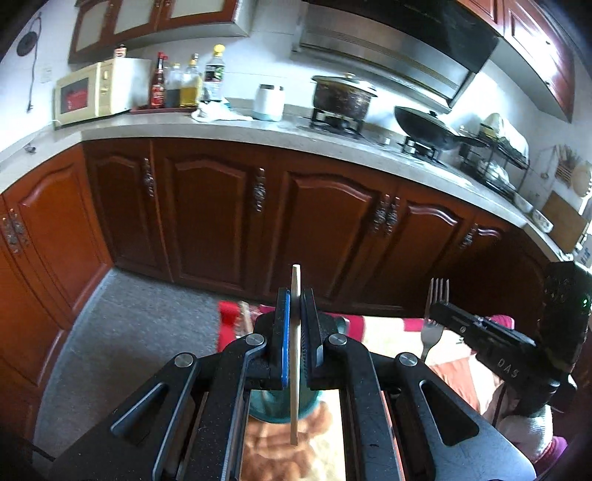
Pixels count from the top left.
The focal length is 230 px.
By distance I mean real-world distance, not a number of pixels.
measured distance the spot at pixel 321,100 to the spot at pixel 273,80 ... 0.423 metres.
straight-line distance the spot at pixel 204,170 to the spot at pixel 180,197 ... 0.144 metres.
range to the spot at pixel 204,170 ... 0.651 metres.
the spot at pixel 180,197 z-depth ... 0.711 metres.
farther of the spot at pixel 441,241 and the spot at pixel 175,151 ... The spot at pixel 441,241.
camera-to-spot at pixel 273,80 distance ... 0.920 metres.
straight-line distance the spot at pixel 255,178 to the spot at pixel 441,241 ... 0.741 metres.
